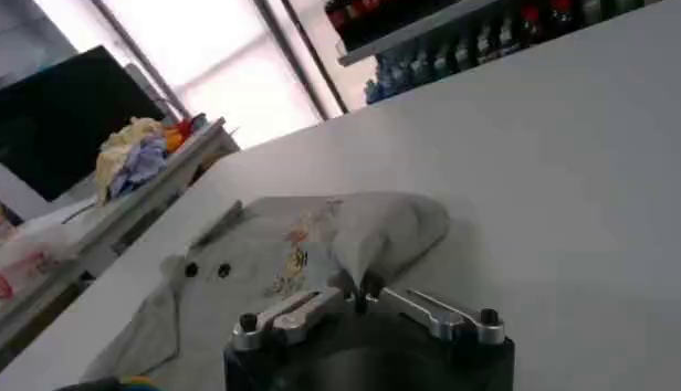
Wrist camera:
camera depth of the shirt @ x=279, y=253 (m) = 0.36
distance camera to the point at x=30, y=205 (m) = 2.23
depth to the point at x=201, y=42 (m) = 2.41
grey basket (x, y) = not found
